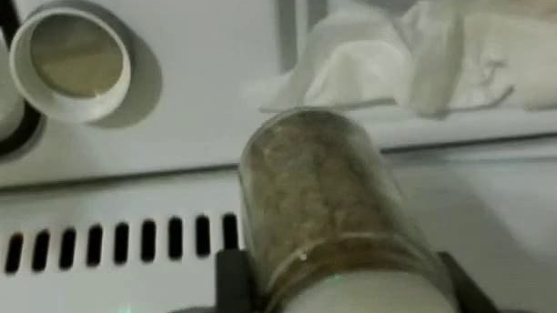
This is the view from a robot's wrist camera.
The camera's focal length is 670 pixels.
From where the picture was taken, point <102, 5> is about twenty-five centimetres away.
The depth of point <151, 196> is twenty-seven centimetres.
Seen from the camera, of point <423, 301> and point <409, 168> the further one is point <409, 168>.
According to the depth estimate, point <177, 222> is twenty-seven centimetres from the camera.
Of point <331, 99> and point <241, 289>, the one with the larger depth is point <331, 99>.
